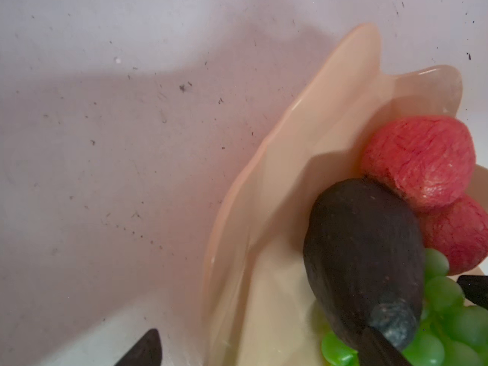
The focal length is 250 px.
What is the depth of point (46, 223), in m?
0.10
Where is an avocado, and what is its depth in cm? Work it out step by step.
Location: (363, 252)
Edges: (304, 263), (423, 264)
Span in pixels = √((423 - 304)² + (264 - 263)²) = 119 px
Physical span ≈ 5.9 cm
Depth = focal length × physical span / span in pixels = 250 × 5.9 / 119 = 12.4 cm
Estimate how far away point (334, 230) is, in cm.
12.8
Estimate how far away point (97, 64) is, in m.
0.11
